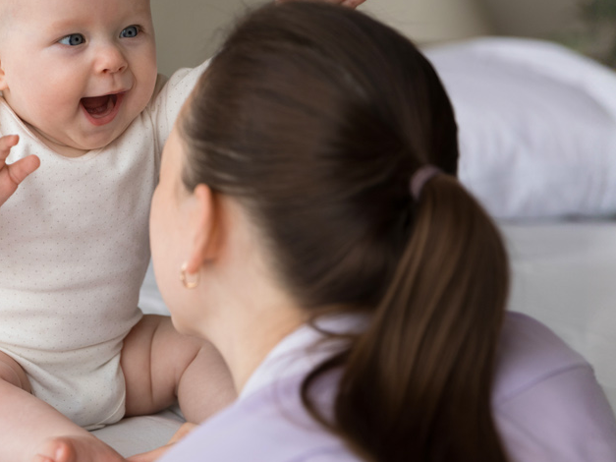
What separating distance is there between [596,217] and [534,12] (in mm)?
1621

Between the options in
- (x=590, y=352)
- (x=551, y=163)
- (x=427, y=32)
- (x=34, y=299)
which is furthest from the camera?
(x=427, y=32)

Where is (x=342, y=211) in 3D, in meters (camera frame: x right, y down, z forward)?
(0.02, -0.01, 0.63)

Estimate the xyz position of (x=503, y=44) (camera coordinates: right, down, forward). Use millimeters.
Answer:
(372, -358, 2340)

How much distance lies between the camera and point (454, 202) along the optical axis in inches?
24.2

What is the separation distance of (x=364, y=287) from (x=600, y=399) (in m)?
0.17

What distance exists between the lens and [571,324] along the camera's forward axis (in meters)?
1.39

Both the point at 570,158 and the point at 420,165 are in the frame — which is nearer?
the point at 420,165

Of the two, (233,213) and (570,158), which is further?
(570,158)

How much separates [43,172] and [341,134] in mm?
380

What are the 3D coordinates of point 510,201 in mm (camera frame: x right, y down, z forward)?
(324, -49, 1974)

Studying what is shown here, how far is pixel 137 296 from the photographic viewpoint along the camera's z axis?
102 cm

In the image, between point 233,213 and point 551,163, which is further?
point 551,163

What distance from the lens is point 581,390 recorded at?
0.71 meters

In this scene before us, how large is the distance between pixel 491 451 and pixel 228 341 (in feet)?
0.63

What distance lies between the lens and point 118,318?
1.00m

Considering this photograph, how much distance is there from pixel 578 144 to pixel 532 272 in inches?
18.0

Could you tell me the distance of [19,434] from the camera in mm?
828

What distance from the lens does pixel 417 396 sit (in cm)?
61

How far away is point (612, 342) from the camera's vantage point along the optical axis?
134cm

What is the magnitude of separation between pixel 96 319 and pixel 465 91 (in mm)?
1194

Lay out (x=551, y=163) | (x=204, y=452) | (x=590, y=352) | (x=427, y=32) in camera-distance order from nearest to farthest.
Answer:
(x=204, y=452)
(x=590, y=352)
(x=551, y=163)
(x=427, y=32)

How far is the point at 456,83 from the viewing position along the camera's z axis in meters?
2.09
